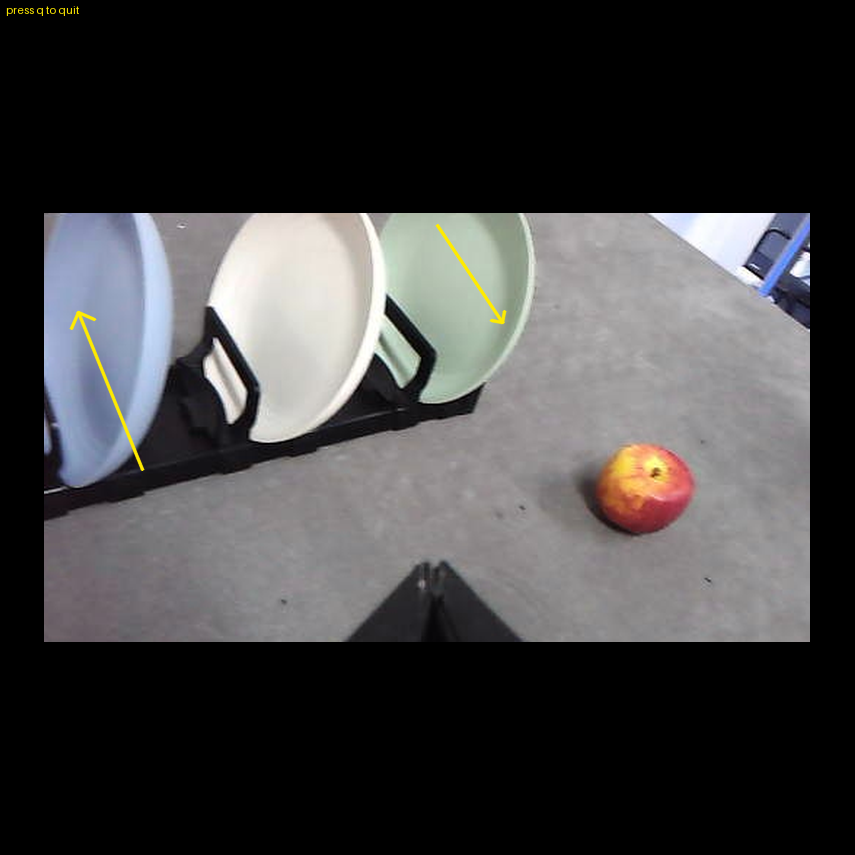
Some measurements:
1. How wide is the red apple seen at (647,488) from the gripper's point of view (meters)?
Roughly 0.071 m
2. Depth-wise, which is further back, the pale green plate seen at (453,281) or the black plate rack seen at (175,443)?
The pale green plate
